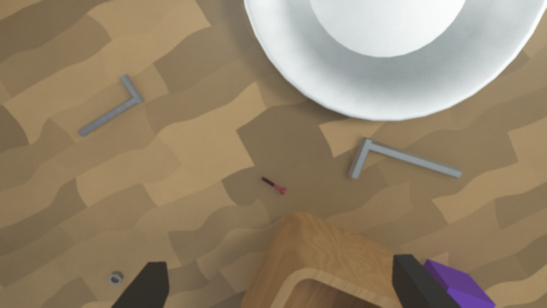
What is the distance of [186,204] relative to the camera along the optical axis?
279mm

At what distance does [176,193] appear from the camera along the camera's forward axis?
27.7cm

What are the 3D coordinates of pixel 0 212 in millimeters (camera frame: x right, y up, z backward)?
(-215, -46, -282)

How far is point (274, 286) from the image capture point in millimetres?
221

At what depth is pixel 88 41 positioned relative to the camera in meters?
0.249

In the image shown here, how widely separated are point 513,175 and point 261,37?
0.216 meters

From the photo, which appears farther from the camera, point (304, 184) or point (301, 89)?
point (304, 184)

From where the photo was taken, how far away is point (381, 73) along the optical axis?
24.5 centimetres

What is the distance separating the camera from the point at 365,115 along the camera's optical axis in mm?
238

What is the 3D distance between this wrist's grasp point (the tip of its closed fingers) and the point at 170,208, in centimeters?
16.5

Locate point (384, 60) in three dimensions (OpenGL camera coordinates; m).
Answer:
(0.077, 0.064, -0.246)

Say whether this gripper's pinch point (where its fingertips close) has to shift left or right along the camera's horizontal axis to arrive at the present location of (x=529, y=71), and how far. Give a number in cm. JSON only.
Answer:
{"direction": "right", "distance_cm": 17.8}

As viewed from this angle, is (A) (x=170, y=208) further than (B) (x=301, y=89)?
Yes

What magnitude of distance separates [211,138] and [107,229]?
114mm

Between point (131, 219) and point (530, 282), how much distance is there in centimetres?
33.0

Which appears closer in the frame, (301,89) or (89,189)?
(301,89)

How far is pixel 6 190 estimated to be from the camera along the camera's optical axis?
10.90 inches

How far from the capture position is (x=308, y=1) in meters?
0.237

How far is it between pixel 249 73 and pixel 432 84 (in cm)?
12.6

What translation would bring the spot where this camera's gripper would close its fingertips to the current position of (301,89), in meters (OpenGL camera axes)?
(0.016, 0.088, -0.097)

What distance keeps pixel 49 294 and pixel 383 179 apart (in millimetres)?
291

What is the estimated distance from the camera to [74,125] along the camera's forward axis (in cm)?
26.4

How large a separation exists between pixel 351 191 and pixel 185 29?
6.65 inches

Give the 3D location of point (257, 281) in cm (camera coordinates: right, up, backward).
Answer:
(-1.2, -9.8, -27.5)
